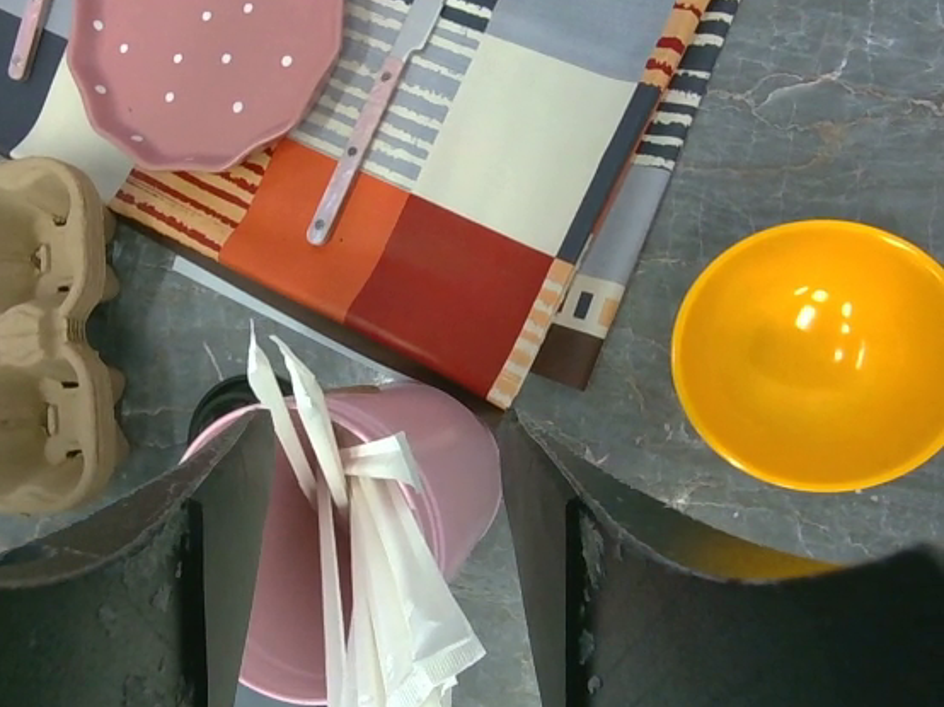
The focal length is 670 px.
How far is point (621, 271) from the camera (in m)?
0.343
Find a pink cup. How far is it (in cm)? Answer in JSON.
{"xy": [454, 447], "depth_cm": 30.7}
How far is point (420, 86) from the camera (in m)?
0.380
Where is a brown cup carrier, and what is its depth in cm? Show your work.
Pixel: (41, 435)
Endpoints: (29, 159), (47, 511)
Apparent span = √((47 − 29)² + (511 − 159)²) = 352 px
Actual span ≈ 21.0 cm
Distance from the camera = focal length × actual span / apparent span = 670 × 21.0 / 352 = 40.0 cm
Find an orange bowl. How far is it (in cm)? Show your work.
Pixel: (810, 333)
Endpoints: (807, 222), (807, 489)
Apparent span = 489 − 222 = 267 px
Actual span ≈ 11.0 cm
Distance from the camera = focal length × actual span / apparent span = 670 × 11.0 / 267 = 27.6 cm
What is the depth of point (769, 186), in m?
0.329
